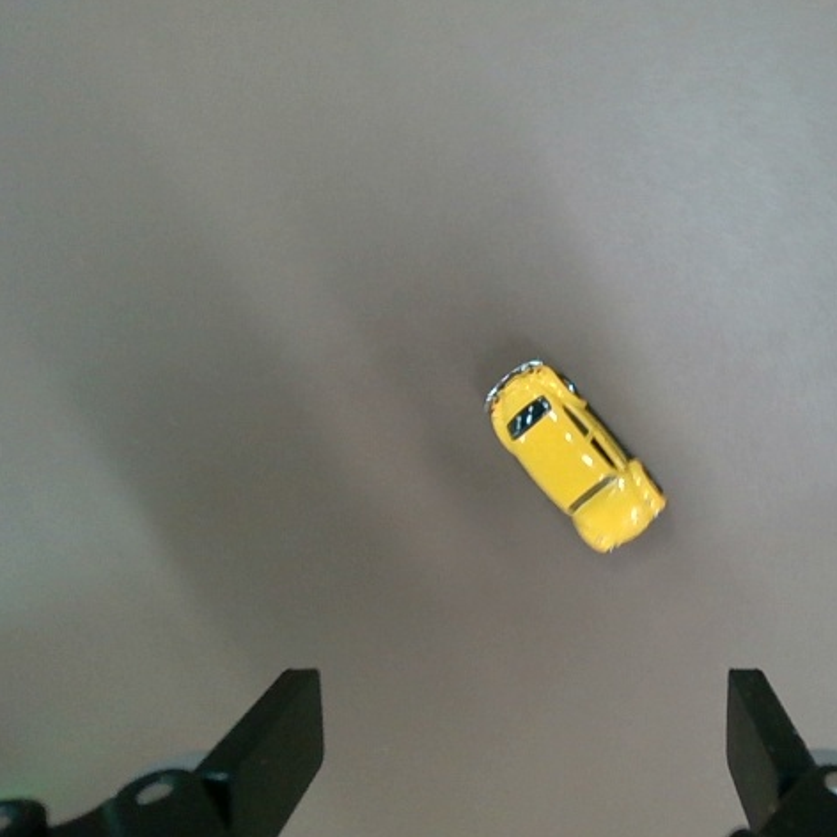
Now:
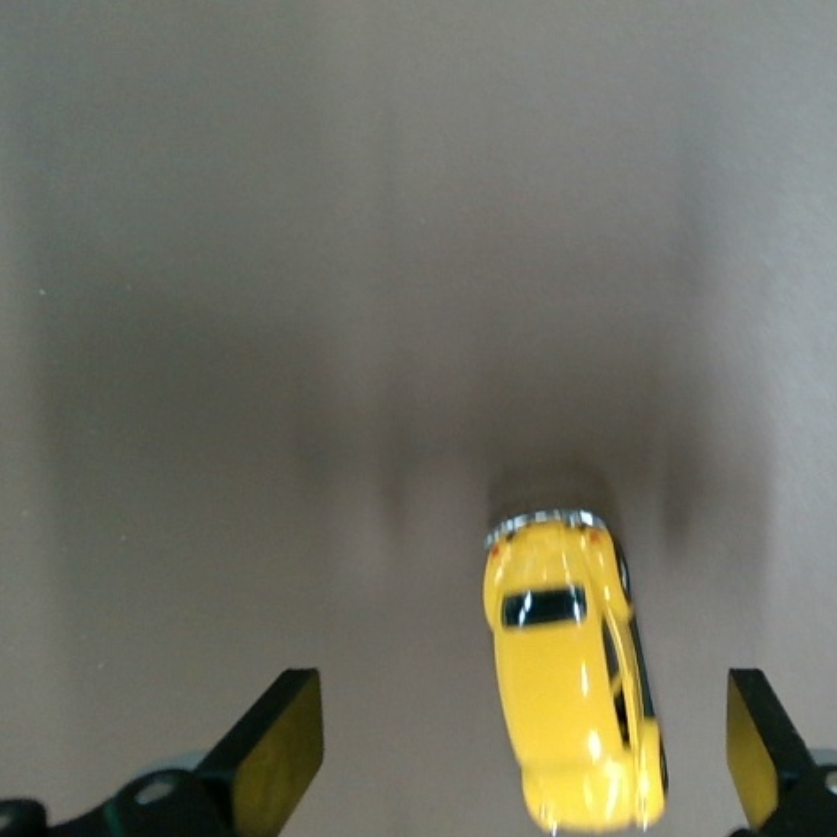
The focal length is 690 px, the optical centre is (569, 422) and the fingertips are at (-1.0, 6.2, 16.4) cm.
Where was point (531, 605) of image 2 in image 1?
[521, 419]
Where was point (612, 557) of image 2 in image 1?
[554, 376]
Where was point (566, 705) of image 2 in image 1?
[569, 460]
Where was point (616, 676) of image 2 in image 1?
[588, 433]
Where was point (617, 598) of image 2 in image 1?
[569, 395]
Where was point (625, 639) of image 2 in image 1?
[586, 415]
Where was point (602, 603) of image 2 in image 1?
[559, 399]
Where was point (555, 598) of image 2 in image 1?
[532, 408]
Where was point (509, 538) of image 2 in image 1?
[496, 399]
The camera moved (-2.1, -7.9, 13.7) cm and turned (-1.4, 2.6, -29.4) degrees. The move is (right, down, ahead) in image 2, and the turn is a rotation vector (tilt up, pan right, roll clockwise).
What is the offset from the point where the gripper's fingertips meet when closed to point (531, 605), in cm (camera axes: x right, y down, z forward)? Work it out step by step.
In image 1: (521, 419)
Lens distortion: small
With the camera's turn undone = (521, 419) rotated by (1.4, -2.6, 29.4) degrees = (503, 372)
Parallax in y = 372 - 605 = -233 px
Pixels from centre = 372 - 422 = -50 px
Depth = (focal length × move down - pixels from centre × move ahead) / parallax = (690 × (-7.9) - (-50) × 13.7) / (-233) = (-5451 - (-685)) / (-233) = -4766 / (-233) = 20.5 cm
Right of the camera = (x - centre x) × depth / focal length = (531 - 569) × 20.5 / 690 = -1.1 cm
Down from the camera = (y - centre y) × depth / focal length = (605 - 422) × 20.5 / 690 = 5.4 cm
Offset = (right, down, depth) - fingertips = (-1.1, 5.4, 20.5) - (-1.0, 6.2, 16.4) = (-0.1, -0.8, 4.1) cm
Between the fingers? no
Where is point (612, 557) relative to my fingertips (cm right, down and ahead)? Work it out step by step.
In image 1: (554, 376)
Lens distortion: small
With the camera's turn undone = (554, 376) rotated by (1.4, -2.6, 29.4) degrees = (553, 350)
Parallax in y = 350 - 557 = -207 px
Pixels from centre = 350 - 422 = -72 px
Depth = (focal length × move down - pixels from centre × move ahead) / parallax = (690 × (-7.9) - (-72) × 13.7) / (-207) = (-5451 - (-986.4)) / (-207) = -4464.6 / (-207) = 21.6 cm
Right of the camera = (x - centre x) × depth / focal length = (612 - 569) × 21.6 / 690 = 1.3 cm
Down from the camera = (y - centre y) × depth / focal length = (557 - 422) × 21.6 / 690 = 4.2 cm
Offset = (right, down, depth) - fingertips = (1.3, 4.2, 21.6) - (-1.0, 6.2, 16.4) = (2.3, -2.0, 5.2) cm
Between the fingers? no
